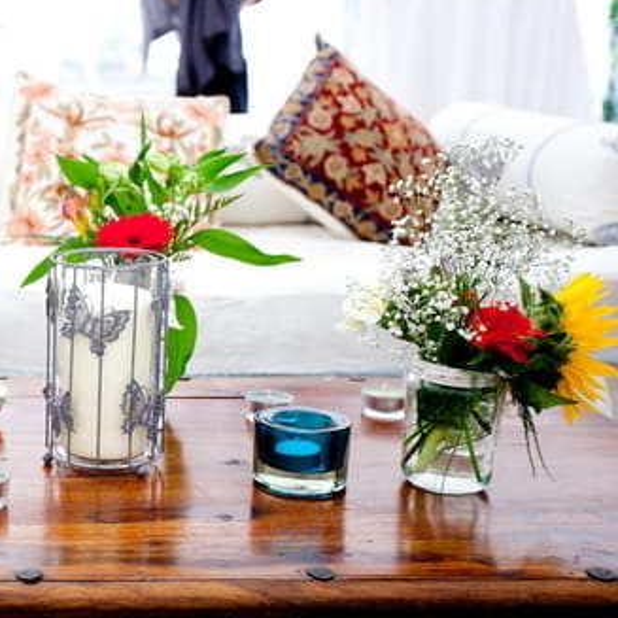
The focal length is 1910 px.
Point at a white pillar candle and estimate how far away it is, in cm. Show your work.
Pixel: (106, 369)
Edges: (97, 460), (116, 284)
Apparent size = √((116 − 97)² + (460 − 284)²) = 177 px
True size ≈ 17.8 cm
Distance from the camera = focal length × true size / apparent size = 1910 × 17.8 / 177 = 192.1 cm
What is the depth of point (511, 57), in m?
4.102
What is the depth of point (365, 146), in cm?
316.9
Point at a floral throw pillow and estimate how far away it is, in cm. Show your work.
Pixel: (89, 137)
Edges: (4, 189), (225, 97)
Apparent size = √((225 − 4)² + (189 − 97)²) = 239 px
True size ≈ 39.4 cm
Distance from the camera = focal length × true size / apparent size = 1910 × 39.4 / 239 = 314.9 cm
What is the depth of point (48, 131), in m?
3.138
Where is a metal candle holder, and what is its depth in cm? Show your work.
Pixel: (106, 358)
Edges: (103, 469), (110, 248)
Apparent size = √((110 − 103)² + (469 − 248)²) = 221 px
True size ≈ 22.3 cm
Distance from the camera = focal length × true size / apparent size = 1910 × 22.3 / 221 = 192.7 cm
